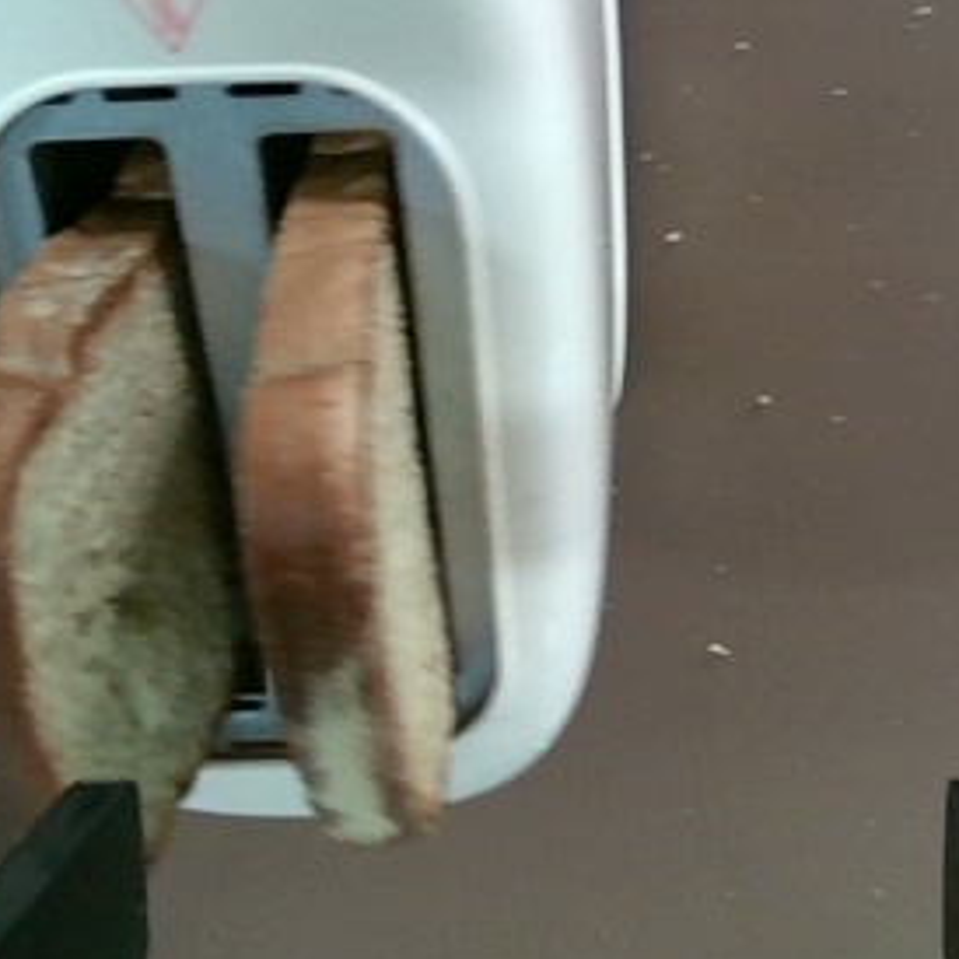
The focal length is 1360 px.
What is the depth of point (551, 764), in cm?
50.7
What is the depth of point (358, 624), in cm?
20.0
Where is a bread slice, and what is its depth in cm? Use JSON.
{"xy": [330, 495], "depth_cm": 19.6}
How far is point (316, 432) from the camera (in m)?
0.199
